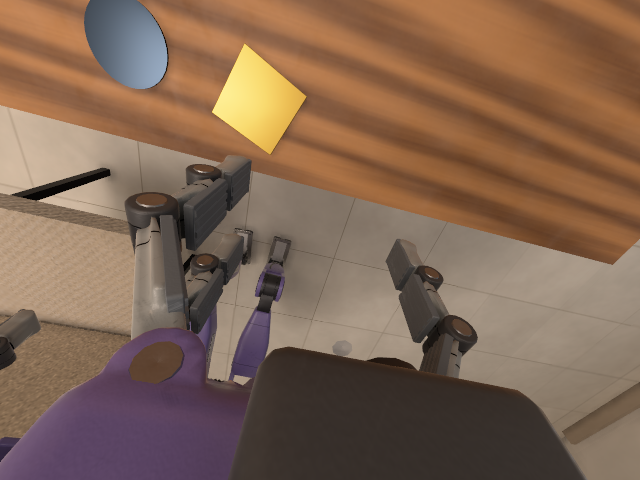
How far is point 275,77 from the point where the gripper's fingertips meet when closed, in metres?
0.25

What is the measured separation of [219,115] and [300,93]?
0.362 feet

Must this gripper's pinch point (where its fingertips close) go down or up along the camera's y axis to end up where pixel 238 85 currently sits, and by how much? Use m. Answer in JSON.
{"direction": "up", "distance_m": 0.194}

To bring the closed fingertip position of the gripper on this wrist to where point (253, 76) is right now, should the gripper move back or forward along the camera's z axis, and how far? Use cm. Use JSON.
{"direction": "forward", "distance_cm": 14.3}

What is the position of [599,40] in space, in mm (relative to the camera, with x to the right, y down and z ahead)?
(326, -232, 282)

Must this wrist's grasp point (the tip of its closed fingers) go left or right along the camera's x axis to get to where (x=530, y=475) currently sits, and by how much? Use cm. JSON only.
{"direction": "right", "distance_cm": 1.7}

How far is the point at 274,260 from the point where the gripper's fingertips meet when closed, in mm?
1164

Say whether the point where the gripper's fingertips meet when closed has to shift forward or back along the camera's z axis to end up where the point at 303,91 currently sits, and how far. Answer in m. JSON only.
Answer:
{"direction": "forward", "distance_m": 0.153}

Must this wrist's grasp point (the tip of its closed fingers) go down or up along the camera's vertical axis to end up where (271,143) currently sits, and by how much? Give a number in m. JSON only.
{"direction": "up", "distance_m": 0.135}

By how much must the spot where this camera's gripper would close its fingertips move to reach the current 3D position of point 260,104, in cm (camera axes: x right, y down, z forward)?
(-7.7, -17.6, 15.8)

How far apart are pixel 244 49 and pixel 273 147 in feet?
0.36

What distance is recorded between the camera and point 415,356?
1.78m

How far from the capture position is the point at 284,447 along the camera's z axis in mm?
18

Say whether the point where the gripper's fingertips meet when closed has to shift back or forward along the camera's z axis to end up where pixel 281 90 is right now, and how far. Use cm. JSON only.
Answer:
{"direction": "forward", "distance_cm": 15.0}

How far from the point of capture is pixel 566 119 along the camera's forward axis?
1.058ft

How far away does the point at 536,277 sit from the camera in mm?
1420

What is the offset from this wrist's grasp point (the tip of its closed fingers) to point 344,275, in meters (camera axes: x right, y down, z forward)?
(0.143, 0.206, 1.260)

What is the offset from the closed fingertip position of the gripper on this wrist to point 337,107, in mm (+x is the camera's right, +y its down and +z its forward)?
(23, -174, 162)

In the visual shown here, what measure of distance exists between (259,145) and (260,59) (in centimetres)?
9.7

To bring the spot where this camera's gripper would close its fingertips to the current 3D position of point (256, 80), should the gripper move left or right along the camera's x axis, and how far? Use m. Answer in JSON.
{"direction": "left", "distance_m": 0.078}
